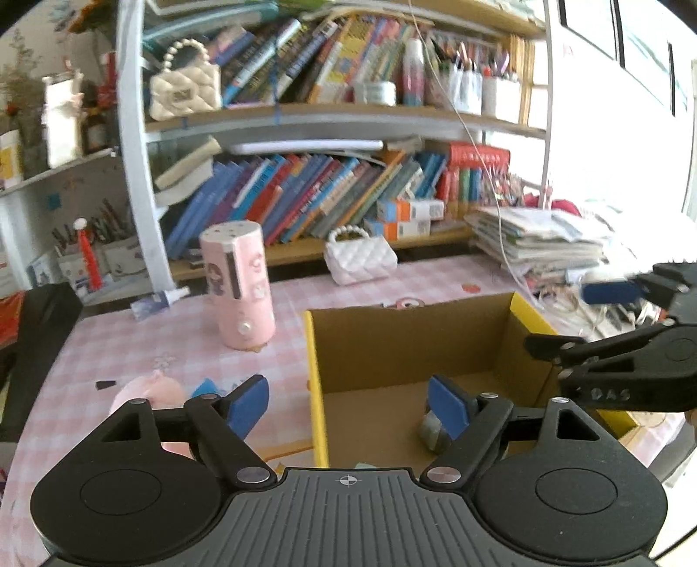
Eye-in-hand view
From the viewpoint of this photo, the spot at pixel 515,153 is 94.9 centimeters away.
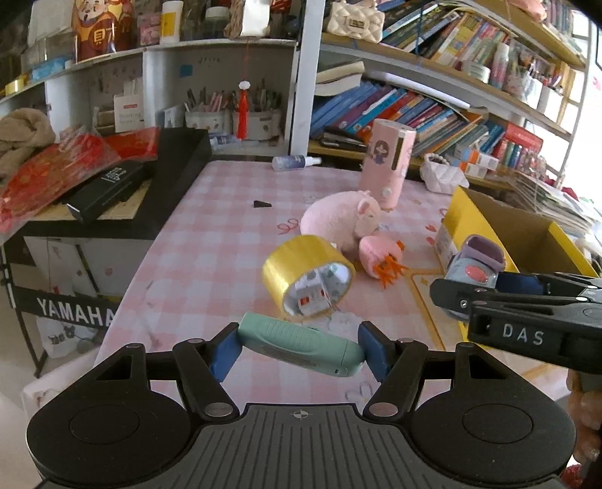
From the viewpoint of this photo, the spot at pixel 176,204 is 45.7 centimeters away.
